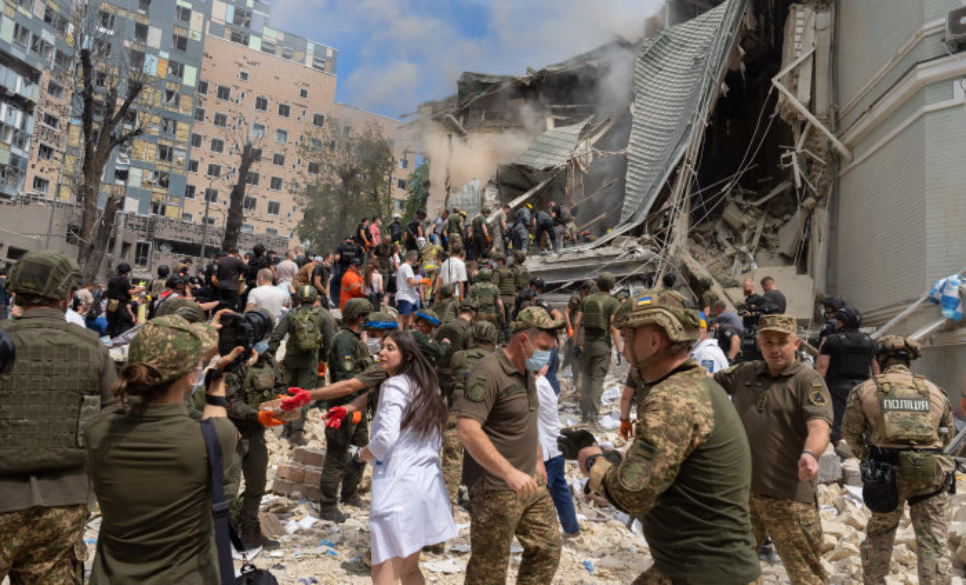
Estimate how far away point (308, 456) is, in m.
6.352
